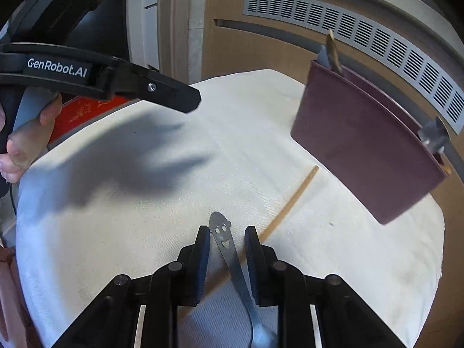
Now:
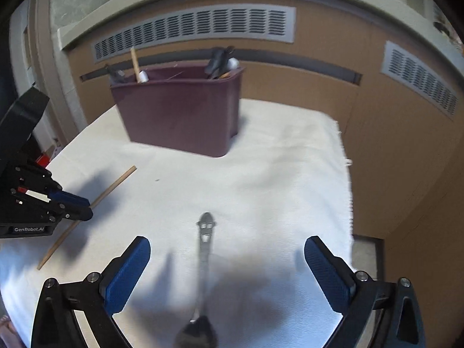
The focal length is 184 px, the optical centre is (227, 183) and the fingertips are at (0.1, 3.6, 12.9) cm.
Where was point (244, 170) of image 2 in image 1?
[400, 255]
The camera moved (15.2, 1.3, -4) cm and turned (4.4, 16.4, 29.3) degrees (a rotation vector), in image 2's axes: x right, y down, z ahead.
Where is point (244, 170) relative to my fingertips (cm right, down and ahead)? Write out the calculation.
Same point in image 1: (400, 255)
Lens distortion: too large to triangulate
Depth by eye ≈ 22.1 cm
Right of the camera = (x − centre x) × depth / focal length = (244 − 227) × 22.1 / 184 = 2.0 cm
Down from the camera = (y − centre y) × depth / focal length = (170 − 183) × 22.1 / 184 = -1.6 cm
Offset = (right, down, depth) − fingertips = (2.0, -1.6, 22.1) − (0.1, 3.6, 12.9) = (1.9, -5.2, 9.2) cm
If I closed now, would that point be between the fingertips? no
